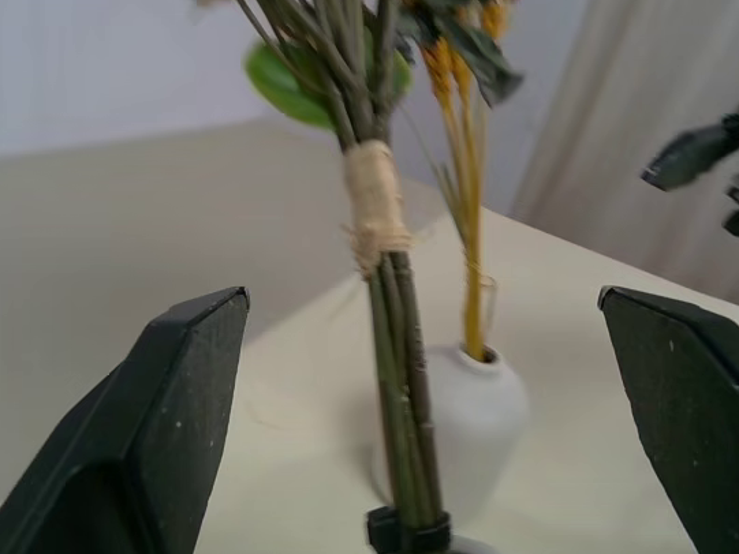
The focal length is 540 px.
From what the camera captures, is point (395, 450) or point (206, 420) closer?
point (206, 420)

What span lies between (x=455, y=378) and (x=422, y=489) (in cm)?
16.8

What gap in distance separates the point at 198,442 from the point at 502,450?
23.9cm

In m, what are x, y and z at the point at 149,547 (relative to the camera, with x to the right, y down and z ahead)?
(-0.027, 0.034, 0.067)

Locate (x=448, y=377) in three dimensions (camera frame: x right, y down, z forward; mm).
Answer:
(40, 51, 274)

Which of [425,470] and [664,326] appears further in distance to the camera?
[425,470]

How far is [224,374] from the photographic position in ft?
0.300

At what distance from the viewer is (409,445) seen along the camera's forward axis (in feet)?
0.365

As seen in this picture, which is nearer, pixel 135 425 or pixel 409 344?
pixel 135 425

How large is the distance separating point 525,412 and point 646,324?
0.217 metres

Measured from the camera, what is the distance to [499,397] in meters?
0.278

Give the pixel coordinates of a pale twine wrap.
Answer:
(374, 205)

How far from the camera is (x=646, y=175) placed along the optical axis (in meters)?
0.249

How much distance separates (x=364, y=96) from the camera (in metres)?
0.111

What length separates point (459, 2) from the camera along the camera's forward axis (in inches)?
6.04

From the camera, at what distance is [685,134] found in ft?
0.822

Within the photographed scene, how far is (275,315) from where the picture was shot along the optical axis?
1.477 feet

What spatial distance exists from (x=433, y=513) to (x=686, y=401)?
0.055 metres
